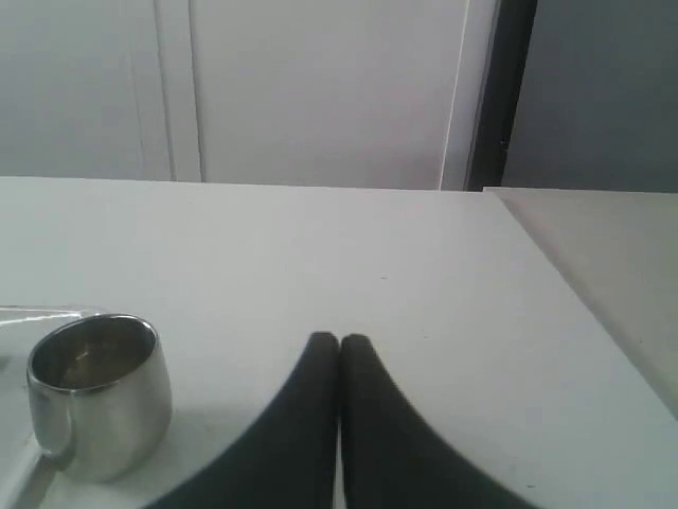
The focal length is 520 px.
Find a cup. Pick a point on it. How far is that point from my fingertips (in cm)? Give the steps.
Where the fingertips would meet: at (335, 369), depth ≈ 12.0 cm
Cup: at (101, 393), depth ≈ 28.5 cm
Ahead = object depth - fingertip depth = 28.5 - 12.0 = 16.5 cm
Right of the fingertips ≈ -12.7 cm
Down from the fingertips ≈ 5.6 cm
Distance = sqrt(ahead^2 + right^2 + down^2) = sqrt(16.5^2 + (-12.7)^2 + 5.6^2) = 21.6 cm
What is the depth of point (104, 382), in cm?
33.1
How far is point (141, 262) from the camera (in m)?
0.55
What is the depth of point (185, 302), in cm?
49.1
